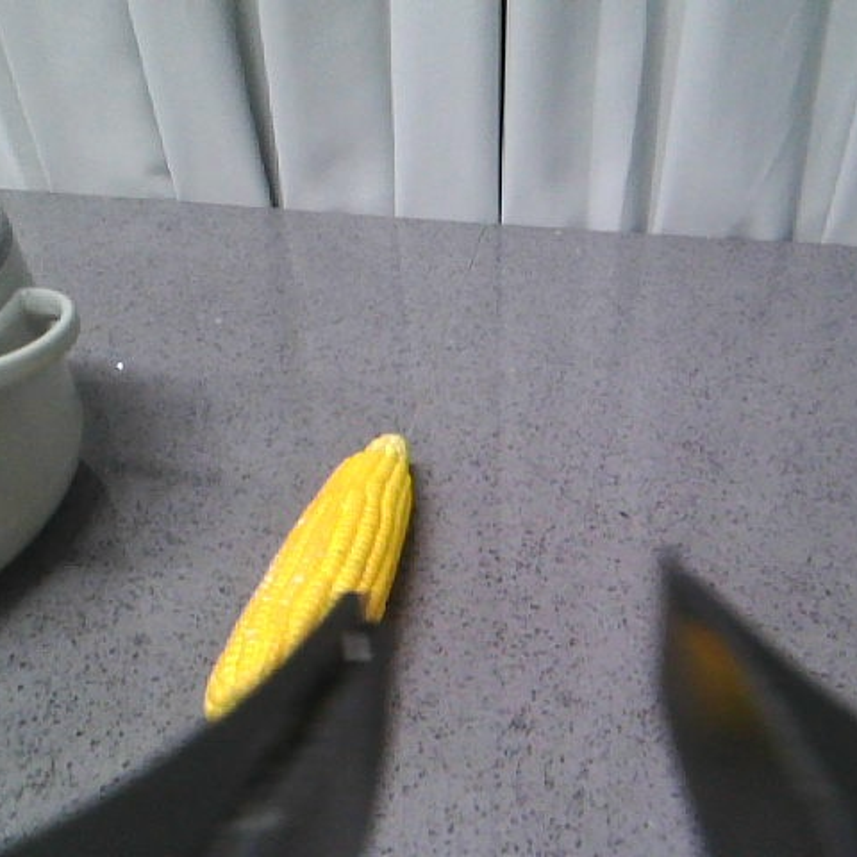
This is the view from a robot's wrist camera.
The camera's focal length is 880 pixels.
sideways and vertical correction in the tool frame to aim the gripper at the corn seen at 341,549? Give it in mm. left by 69 mm, down by 108 mm
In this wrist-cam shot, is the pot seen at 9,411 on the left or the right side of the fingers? left
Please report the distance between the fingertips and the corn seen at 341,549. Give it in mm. about 252 mm
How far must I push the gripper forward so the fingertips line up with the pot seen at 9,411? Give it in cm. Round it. about 24 cm
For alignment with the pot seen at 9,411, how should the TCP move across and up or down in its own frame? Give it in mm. left by 207 mm, down by 58 mm
